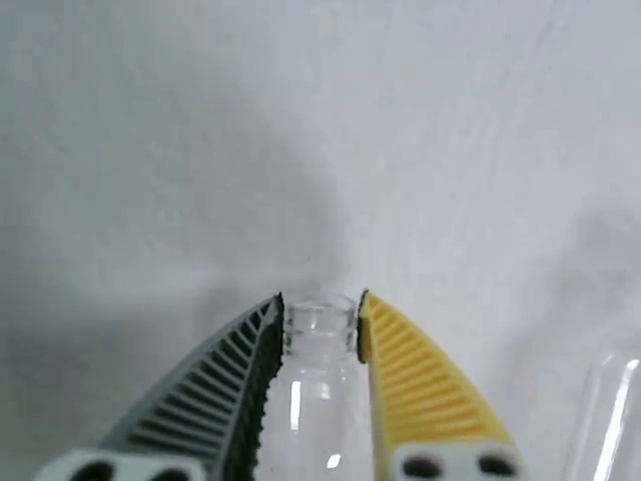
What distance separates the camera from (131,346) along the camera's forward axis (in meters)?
0.151

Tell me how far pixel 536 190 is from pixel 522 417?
7.8 cm

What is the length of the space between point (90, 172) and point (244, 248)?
52 millimetres

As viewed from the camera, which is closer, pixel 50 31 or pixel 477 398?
pixel 477 398

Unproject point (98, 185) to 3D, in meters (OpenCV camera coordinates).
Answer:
(-0.069, -0.017, 0.141)

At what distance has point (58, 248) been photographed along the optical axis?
145 millimetres

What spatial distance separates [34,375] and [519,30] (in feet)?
0.622

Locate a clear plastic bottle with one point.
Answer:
(312,402)

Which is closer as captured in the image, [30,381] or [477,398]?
[477,398]

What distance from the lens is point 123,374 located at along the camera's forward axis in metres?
0.152

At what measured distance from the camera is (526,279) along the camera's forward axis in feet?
0.489

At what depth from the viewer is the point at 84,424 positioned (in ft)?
0.510

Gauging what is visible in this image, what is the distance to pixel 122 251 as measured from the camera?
145 mm

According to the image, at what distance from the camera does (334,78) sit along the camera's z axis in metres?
0.137

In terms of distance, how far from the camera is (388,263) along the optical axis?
147 millimetres

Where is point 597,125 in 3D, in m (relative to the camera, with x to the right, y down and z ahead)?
(0.085, -0.036, 0.141)

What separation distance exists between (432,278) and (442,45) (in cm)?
7.2
